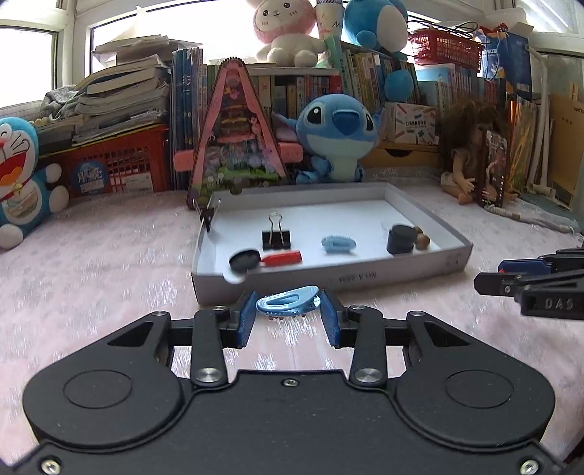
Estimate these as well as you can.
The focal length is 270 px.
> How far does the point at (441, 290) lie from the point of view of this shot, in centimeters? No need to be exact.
25 cm
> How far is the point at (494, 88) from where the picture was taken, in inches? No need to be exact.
22 in
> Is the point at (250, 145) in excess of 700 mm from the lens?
no
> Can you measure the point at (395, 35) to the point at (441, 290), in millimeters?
624 mm
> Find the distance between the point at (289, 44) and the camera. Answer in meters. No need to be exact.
0.52 m
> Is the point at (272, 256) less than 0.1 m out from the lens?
no
